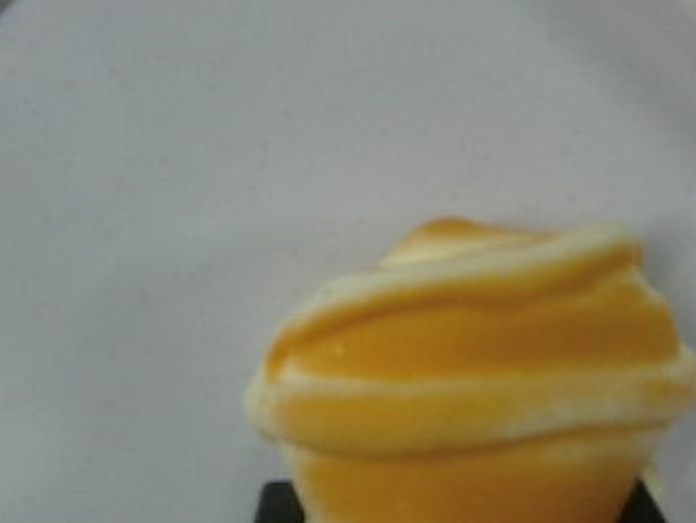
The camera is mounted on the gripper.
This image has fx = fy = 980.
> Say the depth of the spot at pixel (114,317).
Approximately 15.9 cm.
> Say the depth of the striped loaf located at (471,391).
Approximately 11.8 cm.
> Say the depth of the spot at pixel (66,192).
Approximately 15.6 cm.
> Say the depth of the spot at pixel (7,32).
Approximately 15.3 cm.
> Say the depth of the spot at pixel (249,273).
Approximately 15.8 cm.
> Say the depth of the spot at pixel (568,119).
Approximately 15.5 cm.
